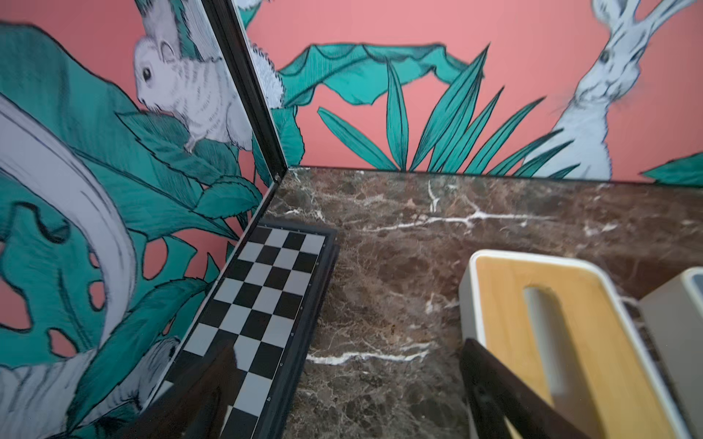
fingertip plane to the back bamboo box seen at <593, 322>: 10.1 cm
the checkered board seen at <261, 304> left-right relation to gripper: left
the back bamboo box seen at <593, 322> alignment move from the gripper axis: 23.4 cm right and 10.3 cm down
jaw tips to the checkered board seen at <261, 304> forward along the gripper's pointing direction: 15.1 cm
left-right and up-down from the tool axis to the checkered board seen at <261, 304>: 9.8 cm left and 13.2 cm down
